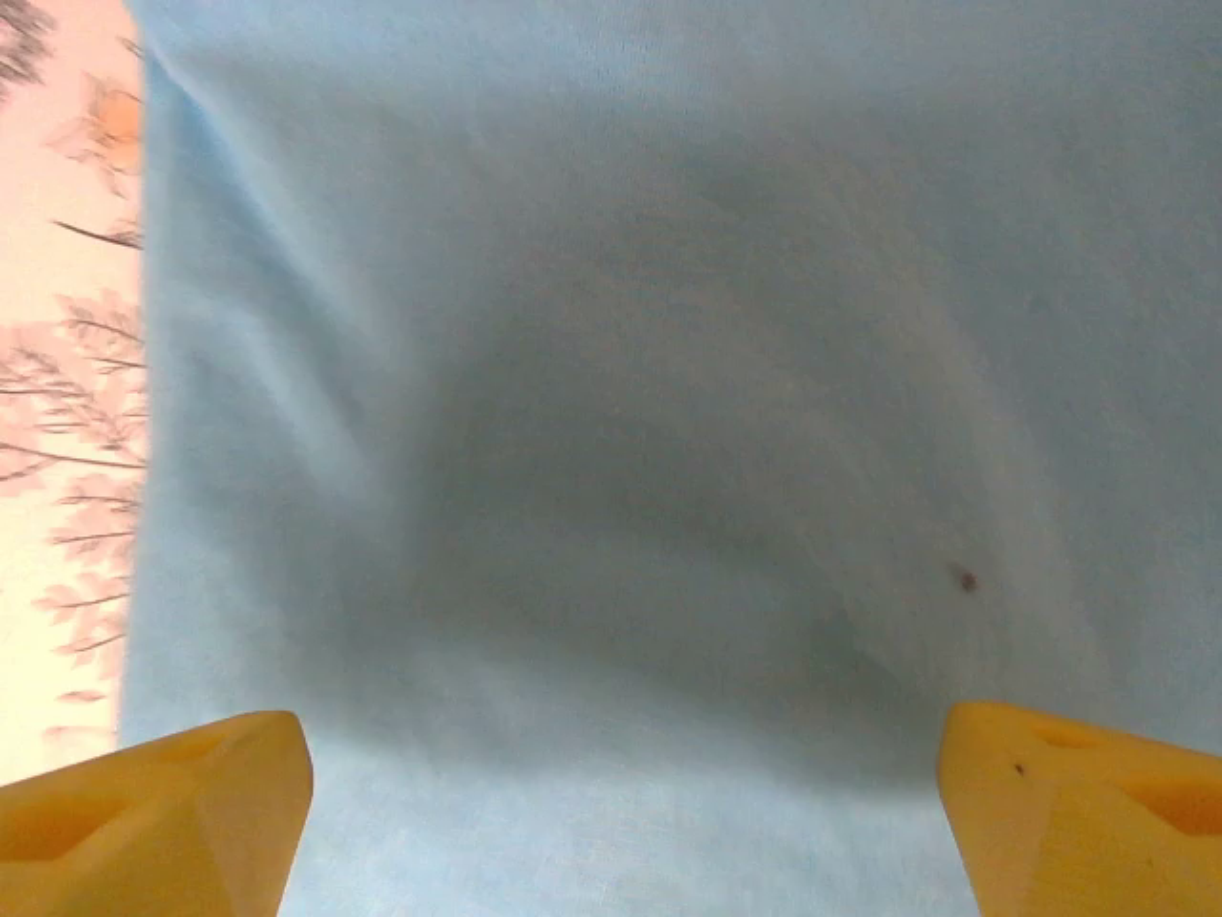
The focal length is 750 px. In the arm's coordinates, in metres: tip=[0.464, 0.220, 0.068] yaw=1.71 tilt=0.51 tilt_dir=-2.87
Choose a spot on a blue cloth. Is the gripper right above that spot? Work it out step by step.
Blue cloth: pixel (625, 362)
Where the gripper would land: (640, 673)
Error right in the picture ≈ -0.001 m
Error up in the picture ≈ 0.056 m
Picture right, in the arm's axes = (cos(yaw), sin(yaw)) = (cos(1.71), sin(1.71)) = (-0.139, 0.990)
Picture up, in the arm's axes = (-sin(yaw), cos(yaw)) = (-0.990, -0.139)
Move = error right * picture right + error up * picture up = -0.001 * (-0.139, 0.990) + 0.056 * (-0.990, -0.139) = (-0.055, -0.009) m
Target = tip + move = (0.464, 0.220) + (-0.055, -0.009) = (0.409, 0.211) m
Length of the move = sqrt((-0.055)^2 + (-0.009)^2) = 0.056 m
Lined up (within 0.02 m)? 0.056 >= 0.02, so no
